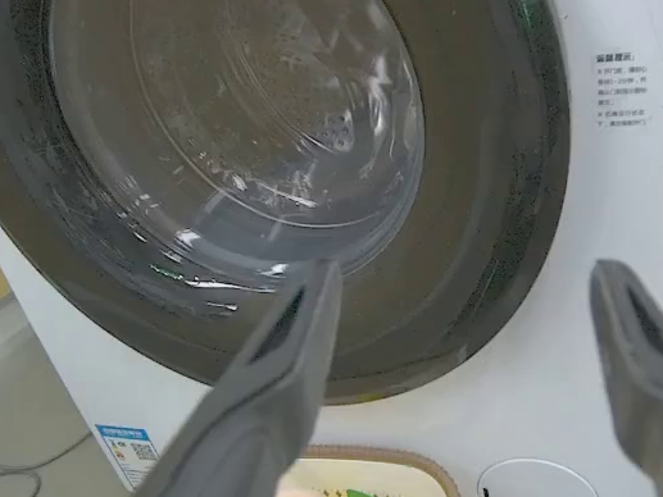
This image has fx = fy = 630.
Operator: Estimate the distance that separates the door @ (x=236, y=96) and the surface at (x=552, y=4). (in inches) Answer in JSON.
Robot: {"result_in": 10.9}
